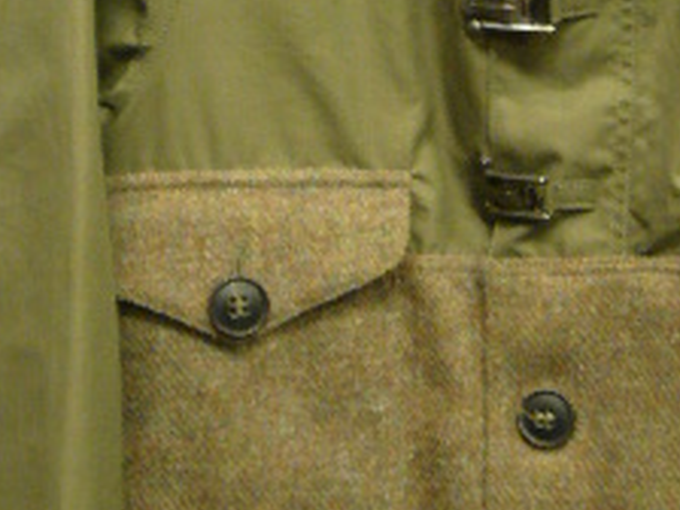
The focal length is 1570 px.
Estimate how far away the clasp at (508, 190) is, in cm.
73.3
